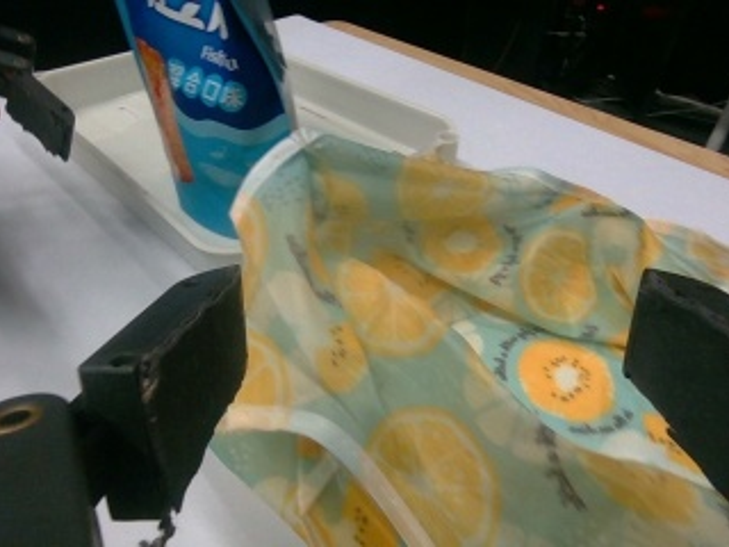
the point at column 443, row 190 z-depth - 0.23 meters
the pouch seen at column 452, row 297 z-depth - 0.27 meters
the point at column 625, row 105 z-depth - 1.83 meters
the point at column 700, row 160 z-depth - 0.43 meters
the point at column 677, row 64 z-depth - 1.64 meters
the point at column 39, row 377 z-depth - 0.25 meters
